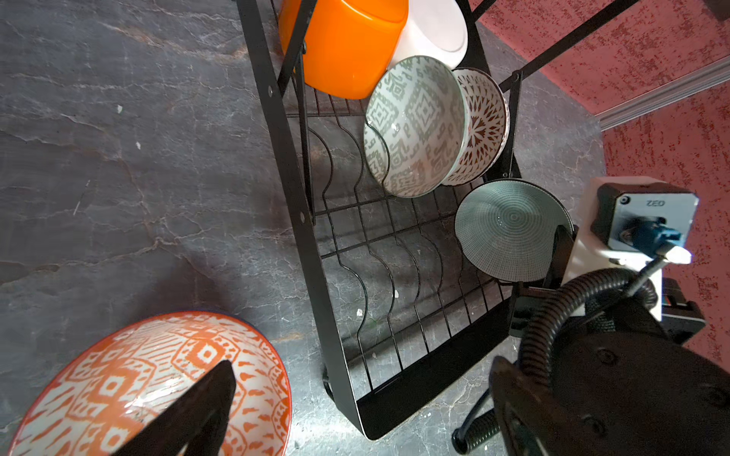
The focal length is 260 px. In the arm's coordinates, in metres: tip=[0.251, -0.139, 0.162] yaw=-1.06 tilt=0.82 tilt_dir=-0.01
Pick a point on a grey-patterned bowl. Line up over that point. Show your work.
Grey-patterned bowl: at (414, 126)
Spot straight below the gripper: (277, 324)
Offset right in the image ≈ 0.128 m
Offset up in the image ≈ 0.193 m
Image right, in the arm's axes = (cos(yaw), sin(yaw)) = (cos(-1.06), sin(-1.06)) = (0.489, -0.872)
Image up, in the arm's axes = (-sin(yaw), cos(yaw)) = (0.872, 0.489)
Move = offset right × image right + offset up × image up = 0.128 × (0.489, -0.872) + 0.193 × (0.872, 0.489) = (0.231, -0.017) m
Target = tip + move = (0.251, -0.139) + (0.231, -0.017) = (0.482, -0.156) m
Distance to move = √(0.231² + (-0.017)²) = 0.232 m
Already lined up (within 0.02 m)? 0.232 ≥ 0.02, so no
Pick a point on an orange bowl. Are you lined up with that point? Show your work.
Orange bowl: at (347, 48)
Spot straight below the gripper: (277, 324)
Offset right in the image ≈ 0.028 m
Offset up in the image ≈ 0.216 m
Image right, in the arm's axes = (cos(yaw), sin(yaw)) = (cos(-1.06), sin(-1.06)) = (0.489, -0.872)
Image up, in the arm's axes = (-sin(yaw), cos(yaw)) = (0.872, 0.489)
Move = offset right × image right + offset up × image up = 0.028 × (0.489, -0.872) + 0.216 × (0.872, 0.489) = (0.202, 0.081) m
Target = tip + move = (0.251, -0.139) + (0.202, 0.081) = (0.453, -0.058) m
Distance to move = √(0.202² + 0.081²) = 0.218 m
Lined up (within 0.02 m)? 0.218 ≥ 0.02, so no
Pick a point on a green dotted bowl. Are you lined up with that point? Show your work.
Green dotted bowl: at (510, 229)
Spot straight below the gripper: (277, 324)
Offset right in the image ≈ 0.230 m
Offset up in the image ≈ 0.088 m
Image right, in the arm's axes = (cos(yaw), sin(yaw)) = (cos(-1.06), sin(-1.06)) = (0.489, -0.872)
Image up, in the arm's axes = (-sin(yaw), cos(yaw)) = (0.872, 0.489)
Move = offset right × image right + offset up × image up = 0.230 × (0.489, -0.872) + 0.088 × (0.872, 0.489) = (0.189, -0.158) m
Target = tip + move = (0.251, -0.139) + (0.189, -0.158) = (0.440, -0.297) m
Distance to move = √(0.189² + (-0.158)²) = 0.246 m
Lined up (within 0.02 m)? 0.246 ≥ 0.02, so no
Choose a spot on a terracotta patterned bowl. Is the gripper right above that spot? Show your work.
Terracotta patterned bowl: at (130, 387)
Spot straight below the gripper: (277, 324)
Offset right in the image ≈ -0.090 m
Offset up in the image ≈ -0.025 m
Image right, in the arm's axes = (cos(yaw), sin(yaw)) = (cos(-1.06), sin(-1.06)) = (0.489, -0.872)
Image up, in the arm's axes = (-sin(yaw), cos(yaw)) = (0.872, 0.489)
Move = offset right × image right + offset up × image up = -0.090 × (0.489, -0.872) + (-0.025) × (0.872, 0.489) = (-0.066, 0.066) m
Target = tip + move = (0.251, -0.139) + (-0.066, 0.066) = (0.185, -0.073) m
Distance to move = √((-0.066)² + 0.066²) = 0.093 m
Lined up (within 0.02 m)? 0.093 ≥ 0.02, so no
